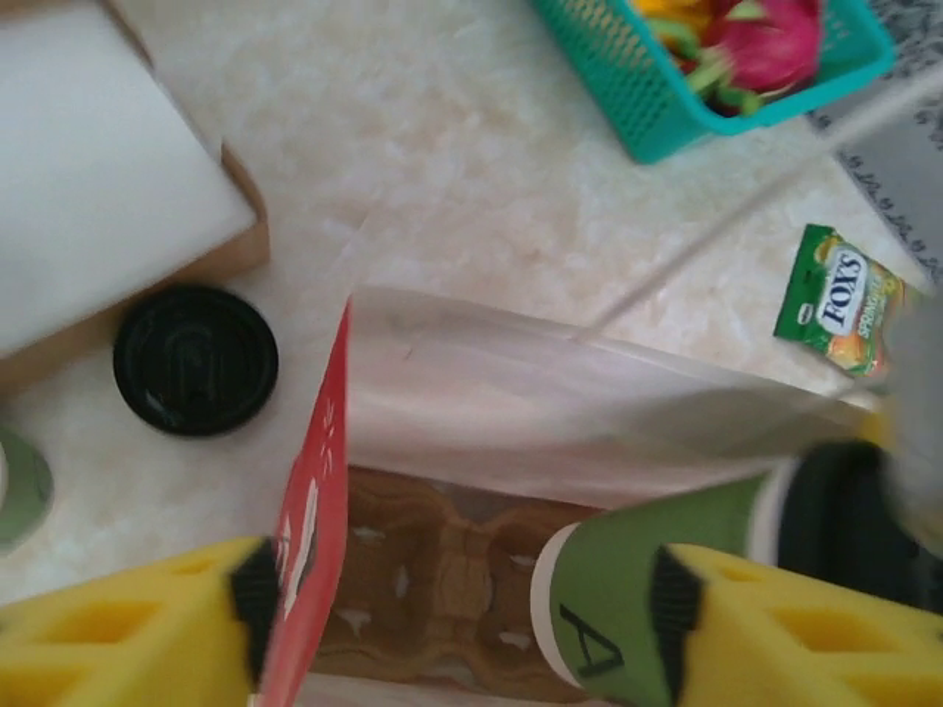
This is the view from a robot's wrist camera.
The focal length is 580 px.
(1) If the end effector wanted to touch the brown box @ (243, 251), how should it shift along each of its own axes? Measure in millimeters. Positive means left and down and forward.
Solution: [141, 28, 289]
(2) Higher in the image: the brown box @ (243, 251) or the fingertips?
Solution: The brown box @ (243, 251)
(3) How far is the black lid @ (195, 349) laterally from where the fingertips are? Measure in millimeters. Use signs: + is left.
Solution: 164
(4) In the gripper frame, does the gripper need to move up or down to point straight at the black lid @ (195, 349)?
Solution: down
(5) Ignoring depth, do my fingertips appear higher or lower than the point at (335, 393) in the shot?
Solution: Lower
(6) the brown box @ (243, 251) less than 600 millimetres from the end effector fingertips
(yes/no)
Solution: Yes
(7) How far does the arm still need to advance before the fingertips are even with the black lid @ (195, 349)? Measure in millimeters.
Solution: 245
